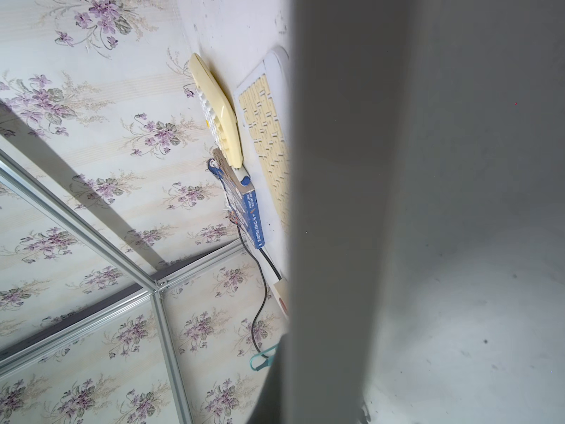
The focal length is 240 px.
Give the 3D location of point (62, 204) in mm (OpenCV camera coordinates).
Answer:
(-499, -17, 568)

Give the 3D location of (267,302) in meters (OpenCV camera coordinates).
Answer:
(-0.053, 0.324, 0.922)

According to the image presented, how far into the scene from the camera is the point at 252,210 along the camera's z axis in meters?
0.47

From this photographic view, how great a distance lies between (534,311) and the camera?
0.08 metres

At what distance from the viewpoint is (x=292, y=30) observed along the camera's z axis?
146 millimetres

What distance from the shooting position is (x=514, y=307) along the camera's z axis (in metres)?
0.09

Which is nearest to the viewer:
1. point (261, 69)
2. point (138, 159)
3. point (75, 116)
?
point (261, 69)

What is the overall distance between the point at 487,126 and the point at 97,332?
3.837ft

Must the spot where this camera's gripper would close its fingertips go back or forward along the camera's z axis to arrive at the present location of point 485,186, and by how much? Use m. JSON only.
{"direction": "back", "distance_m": 0.017}

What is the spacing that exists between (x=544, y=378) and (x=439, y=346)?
0.05 m

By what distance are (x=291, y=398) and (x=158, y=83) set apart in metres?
0.62

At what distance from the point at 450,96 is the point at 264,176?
0.26 m

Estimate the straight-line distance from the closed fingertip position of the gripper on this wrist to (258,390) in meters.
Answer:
0.83

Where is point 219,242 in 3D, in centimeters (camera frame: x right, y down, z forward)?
(-26.8, 12.3, 104.3)

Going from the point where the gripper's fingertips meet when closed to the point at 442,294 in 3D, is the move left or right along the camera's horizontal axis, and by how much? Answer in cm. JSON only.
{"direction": "right", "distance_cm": 7.6}

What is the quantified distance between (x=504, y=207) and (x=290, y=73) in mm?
143

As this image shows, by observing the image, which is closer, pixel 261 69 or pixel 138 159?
pixel 261 69

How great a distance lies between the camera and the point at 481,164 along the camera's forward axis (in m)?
0.08

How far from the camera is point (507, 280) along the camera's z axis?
0.08 meters

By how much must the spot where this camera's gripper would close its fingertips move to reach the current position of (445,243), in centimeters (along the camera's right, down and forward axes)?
(6.7, -3.7, 0.8)

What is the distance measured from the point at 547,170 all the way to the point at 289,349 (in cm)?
9.1

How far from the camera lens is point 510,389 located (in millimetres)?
103

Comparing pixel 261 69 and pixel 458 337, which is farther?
pixel 261 69

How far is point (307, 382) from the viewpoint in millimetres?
74

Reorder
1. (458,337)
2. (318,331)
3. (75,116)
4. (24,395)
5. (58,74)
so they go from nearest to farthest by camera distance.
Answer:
(318,331)
(458,337)
(58,74)
(75,116)
(24,395)

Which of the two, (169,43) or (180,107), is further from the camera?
(180,107)

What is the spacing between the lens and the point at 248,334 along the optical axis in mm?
861
